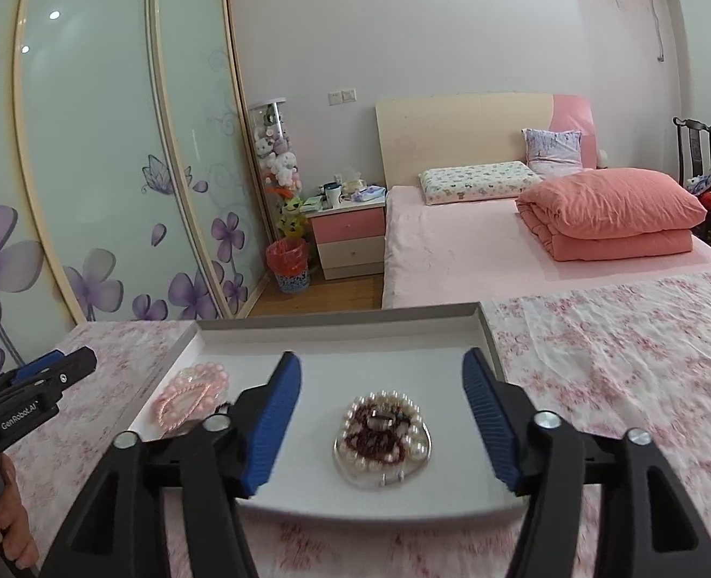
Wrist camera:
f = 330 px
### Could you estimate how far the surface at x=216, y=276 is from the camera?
1.623 metres

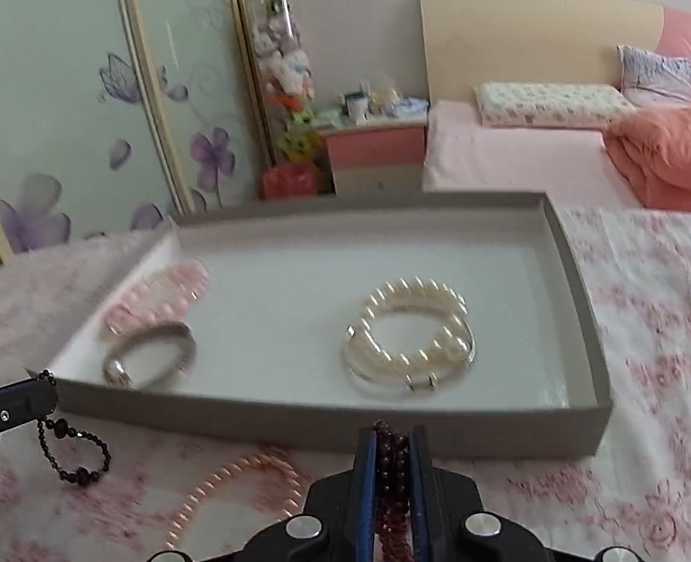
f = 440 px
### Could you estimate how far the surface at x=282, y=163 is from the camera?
2.340 metres

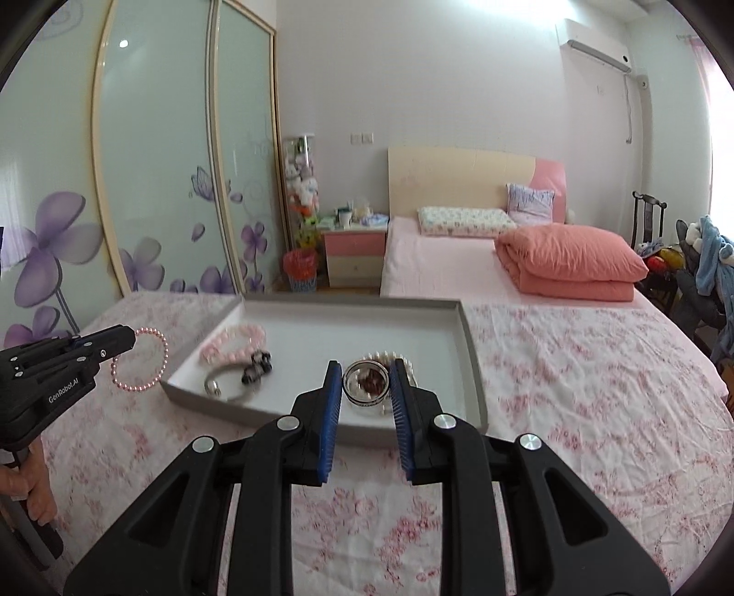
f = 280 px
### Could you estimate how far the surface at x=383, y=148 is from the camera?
1.961 metres

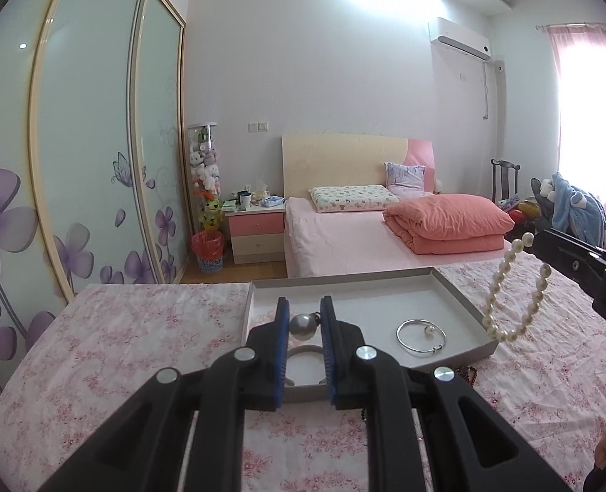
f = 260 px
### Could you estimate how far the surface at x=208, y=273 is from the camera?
1.948 metres

